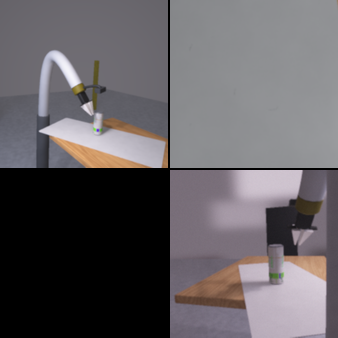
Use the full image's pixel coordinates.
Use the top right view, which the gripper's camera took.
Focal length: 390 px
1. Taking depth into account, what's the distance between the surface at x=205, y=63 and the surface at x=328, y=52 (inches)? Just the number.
3
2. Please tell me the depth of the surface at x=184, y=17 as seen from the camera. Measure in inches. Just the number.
10
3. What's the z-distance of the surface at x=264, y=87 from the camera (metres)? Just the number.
0.26
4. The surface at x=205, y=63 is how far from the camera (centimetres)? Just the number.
26
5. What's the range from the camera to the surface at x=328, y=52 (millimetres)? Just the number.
266
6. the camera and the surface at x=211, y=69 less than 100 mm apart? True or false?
false
